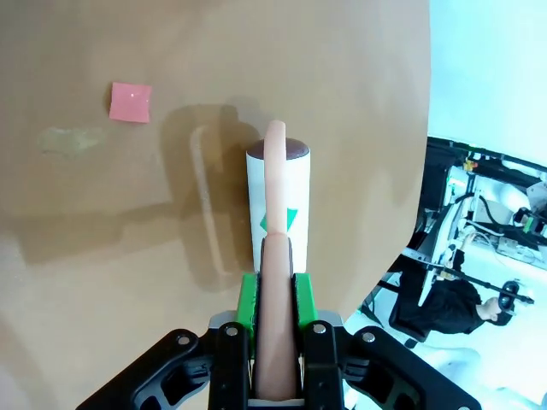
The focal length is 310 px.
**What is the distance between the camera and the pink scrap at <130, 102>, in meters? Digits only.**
0.139

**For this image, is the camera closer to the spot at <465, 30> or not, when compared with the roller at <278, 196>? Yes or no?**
No.

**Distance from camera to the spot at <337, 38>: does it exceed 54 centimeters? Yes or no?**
No.

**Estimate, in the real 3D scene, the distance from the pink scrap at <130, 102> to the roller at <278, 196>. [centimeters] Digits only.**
9.0

